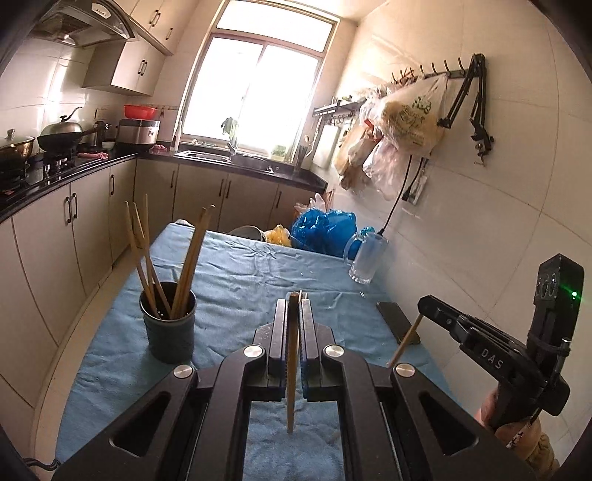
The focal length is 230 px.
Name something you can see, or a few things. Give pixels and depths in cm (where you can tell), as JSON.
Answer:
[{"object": "dark cup", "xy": [168, 327], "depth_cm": 23.9}, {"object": "wooden chopstick", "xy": [292, 370]}]

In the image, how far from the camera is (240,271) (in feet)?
1.821

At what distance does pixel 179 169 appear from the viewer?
1377 millimetres

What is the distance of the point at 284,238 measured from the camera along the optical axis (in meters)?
1.078

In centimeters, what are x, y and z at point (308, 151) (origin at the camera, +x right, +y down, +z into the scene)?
(12.5, -85.7, 191.2)

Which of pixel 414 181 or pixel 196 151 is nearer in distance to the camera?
pixel 414 181

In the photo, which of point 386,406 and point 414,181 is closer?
point 386,406

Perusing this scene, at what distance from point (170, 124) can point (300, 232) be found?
168.3cm

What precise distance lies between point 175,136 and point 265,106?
0.863 metres

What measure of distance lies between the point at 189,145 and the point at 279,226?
1390 millimetres

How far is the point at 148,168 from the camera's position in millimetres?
1317

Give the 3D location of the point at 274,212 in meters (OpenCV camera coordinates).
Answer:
(-0.145, -0.258, 1.660)

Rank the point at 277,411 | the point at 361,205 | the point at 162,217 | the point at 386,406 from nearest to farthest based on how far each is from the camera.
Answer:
the point at 386,406, the point at 277,411, the point at 361,205, the point at 162,217

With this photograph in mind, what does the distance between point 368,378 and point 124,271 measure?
68.21 inches

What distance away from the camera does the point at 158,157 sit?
1.305 metres

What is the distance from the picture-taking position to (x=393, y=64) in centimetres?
89.6

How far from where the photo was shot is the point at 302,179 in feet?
5.667

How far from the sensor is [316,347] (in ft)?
0.271
